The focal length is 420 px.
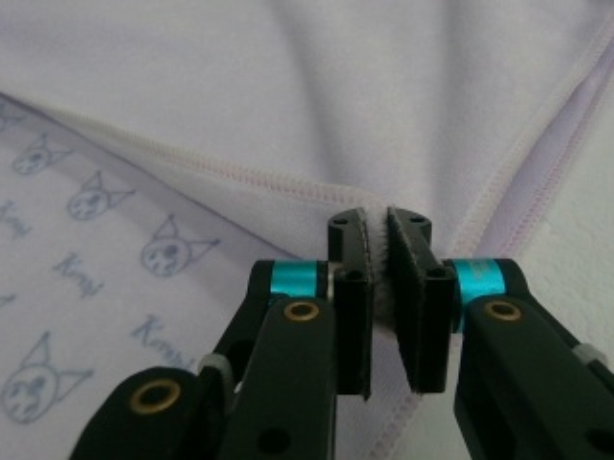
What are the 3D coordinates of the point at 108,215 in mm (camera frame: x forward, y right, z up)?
(184, -85, 6)

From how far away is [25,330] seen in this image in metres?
0.157

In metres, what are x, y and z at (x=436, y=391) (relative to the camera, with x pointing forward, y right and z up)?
(0.080, 0.025, -0.032)

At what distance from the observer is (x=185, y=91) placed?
0.212 metres

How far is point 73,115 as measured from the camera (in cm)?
21.1

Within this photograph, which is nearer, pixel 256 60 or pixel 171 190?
pixel 171 190

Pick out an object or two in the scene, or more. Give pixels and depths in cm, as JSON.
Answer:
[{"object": "cloth", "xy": [309, 87], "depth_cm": 19.1}]

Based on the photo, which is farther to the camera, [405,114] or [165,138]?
[165,138]

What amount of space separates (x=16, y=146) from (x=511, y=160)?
0.242 metres

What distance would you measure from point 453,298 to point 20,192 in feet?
0.686

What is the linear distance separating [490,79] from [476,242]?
9.0 cm

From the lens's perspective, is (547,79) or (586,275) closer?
(586,275)

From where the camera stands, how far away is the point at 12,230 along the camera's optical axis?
0.622ft

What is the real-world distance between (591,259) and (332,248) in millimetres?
93

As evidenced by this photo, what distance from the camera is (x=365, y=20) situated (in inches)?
8.28

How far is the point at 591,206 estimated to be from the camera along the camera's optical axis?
5.61 inches

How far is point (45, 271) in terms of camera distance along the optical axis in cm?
17.2

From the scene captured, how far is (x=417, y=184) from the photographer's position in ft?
0.479
